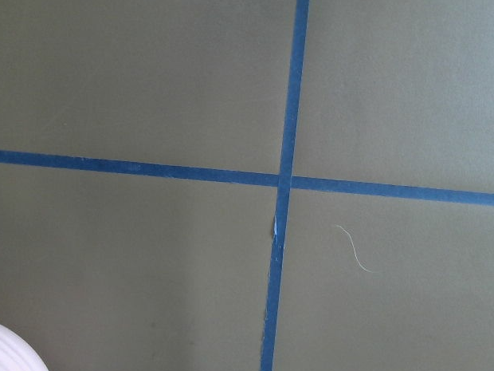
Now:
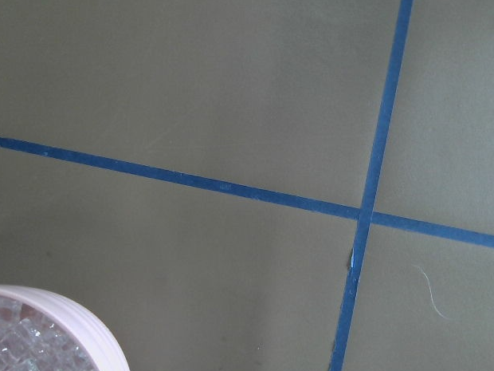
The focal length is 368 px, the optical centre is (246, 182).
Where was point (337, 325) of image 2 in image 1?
[267, 294]
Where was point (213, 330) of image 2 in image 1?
[141, 318]
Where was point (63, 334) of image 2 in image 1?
out of view
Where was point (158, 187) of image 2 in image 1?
[58, 176]
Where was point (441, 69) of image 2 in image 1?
[348, 19]
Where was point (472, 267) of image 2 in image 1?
[391, 220]
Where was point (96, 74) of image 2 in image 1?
out of view
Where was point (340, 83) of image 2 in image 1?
[246, 42]
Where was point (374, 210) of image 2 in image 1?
[292, 174]
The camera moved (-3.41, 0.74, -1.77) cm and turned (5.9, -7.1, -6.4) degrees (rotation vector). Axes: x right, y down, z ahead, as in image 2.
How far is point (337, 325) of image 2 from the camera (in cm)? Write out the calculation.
In image 1: (267, 294)
Lens distortion: small
With the camera's turn undone = (267, 294) rotated by (-5.9, 7.1, 6.4) degrees = (299, 343)
Disparity in x = 299 - 337 = -38 px
Pixels from centre = 299 - 246 = 53 px
Depth = (focal length * move right - pixels from centre * move ahead) / disparity = (368 * (-3.41) - 53 * (-1.77)) / (-38) = (-1254.88 - (-93.81)) / (-38) = -1161.07 / (-38) = 30.6 cm
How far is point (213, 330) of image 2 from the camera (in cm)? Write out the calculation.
In image 1: (141, 318)
Lens distortion: small
With the camera's turn undone = (141, 318) rotated by (-5.9, 7.1, 6.4) degrees = (169, 348)
Disparity in x = 169 - 213 = -44 px
Pixels from centre = 169 - 246 = -77 px
Depth = (focal length * move right - pixels from centre * move ahead) / disparity = (368 * (-3.41) - (-77) * (-1.77)) / (-44) = (-1254.88 - 136.29) / (-44) = -1391.17 / (-44) = 31.6 cm
